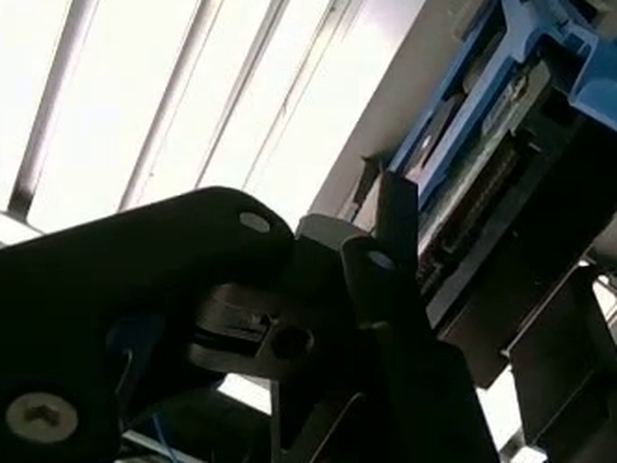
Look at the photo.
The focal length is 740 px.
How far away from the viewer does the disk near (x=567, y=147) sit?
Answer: Around 11.2 centimeters.
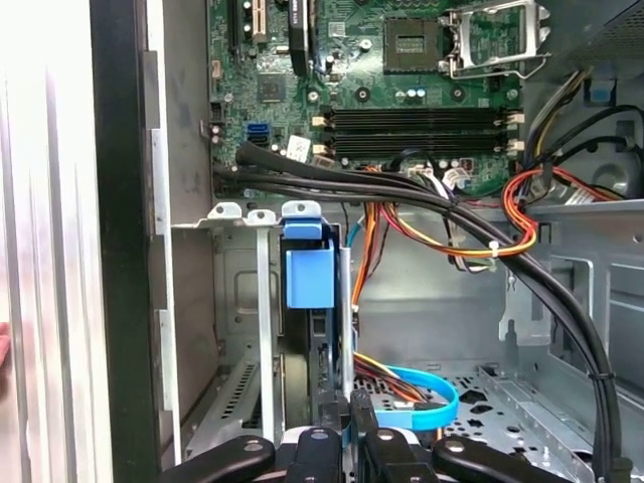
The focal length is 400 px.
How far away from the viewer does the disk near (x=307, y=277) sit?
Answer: Around 18.0 centimeters.
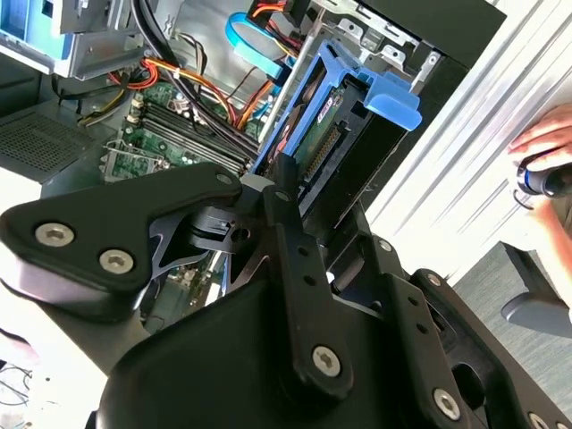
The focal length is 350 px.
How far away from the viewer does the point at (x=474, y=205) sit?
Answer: Around 47.7 centimeters.
